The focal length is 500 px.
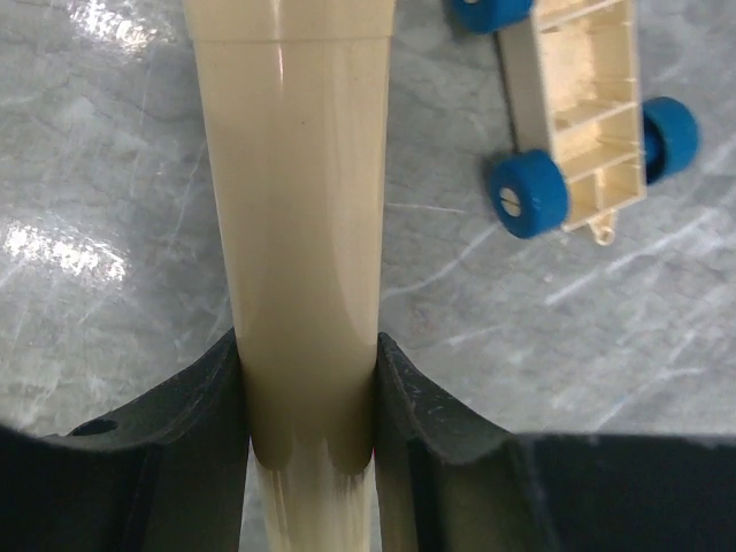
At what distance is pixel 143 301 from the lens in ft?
0.511

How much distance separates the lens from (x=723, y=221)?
219 millimetres

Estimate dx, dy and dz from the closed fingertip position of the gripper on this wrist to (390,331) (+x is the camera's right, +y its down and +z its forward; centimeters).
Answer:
(2.3, 0.3, 4.0)

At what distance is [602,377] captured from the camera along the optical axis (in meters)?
0.232

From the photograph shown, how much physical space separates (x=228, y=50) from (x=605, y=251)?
17.8 cm

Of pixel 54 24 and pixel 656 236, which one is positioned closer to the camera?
pixel 54 24

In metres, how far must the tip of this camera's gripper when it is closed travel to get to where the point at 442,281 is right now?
0.060

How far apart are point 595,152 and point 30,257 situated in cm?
17.8

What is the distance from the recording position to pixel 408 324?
19.0cm

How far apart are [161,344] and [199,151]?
0.215 feet

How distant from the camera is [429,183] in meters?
0.172

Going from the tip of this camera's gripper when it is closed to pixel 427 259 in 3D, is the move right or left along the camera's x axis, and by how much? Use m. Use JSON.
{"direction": "right", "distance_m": 0.036}

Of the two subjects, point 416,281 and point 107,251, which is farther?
point 416,281

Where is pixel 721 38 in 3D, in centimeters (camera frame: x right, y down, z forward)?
(12.8, -8.6, 18.7)

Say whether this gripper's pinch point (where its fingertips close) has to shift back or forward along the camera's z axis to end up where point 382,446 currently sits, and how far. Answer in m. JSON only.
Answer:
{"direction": "back", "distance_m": 0.046}

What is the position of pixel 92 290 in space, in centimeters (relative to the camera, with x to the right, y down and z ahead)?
(-8.6, 0.4, 15.0)

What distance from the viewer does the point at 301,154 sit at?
0.268 feet

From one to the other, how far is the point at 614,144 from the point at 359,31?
11.7cm

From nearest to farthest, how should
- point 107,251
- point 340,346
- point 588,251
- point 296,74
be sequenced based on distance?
point 296,74 → point 340,346 → point 107,251 → point 588,251

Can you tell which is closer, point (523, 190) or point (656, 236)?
point (523, 190)

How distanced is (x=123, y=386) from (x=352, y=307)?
0.107 m

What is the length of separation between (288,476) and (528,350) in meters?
0.129

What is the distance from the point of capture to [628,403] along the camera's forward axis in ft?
0.800

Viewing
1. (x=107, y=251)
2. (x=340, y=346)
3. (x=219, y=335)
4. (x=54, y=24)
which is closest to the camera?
(x=340, y=346)

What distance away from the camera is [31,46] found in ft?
0.405

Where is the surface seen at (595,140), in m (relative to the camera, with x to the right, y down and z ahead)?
(0.073, -0.043, 0.163)

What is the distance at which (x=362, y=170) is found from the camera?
8.9 cm
